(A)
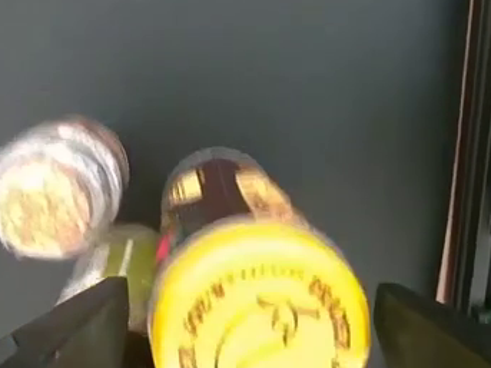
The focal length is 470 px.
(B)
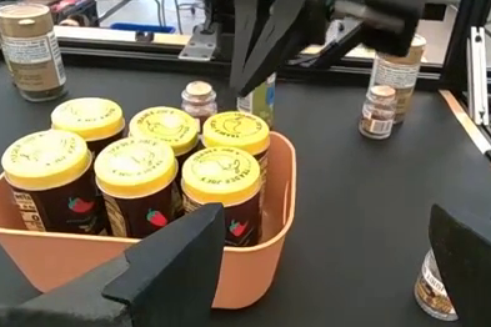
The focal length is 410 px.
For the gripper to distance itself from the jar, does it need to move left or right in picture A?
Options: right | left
right

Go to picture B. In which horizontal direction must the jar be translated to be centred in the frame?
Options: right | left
right

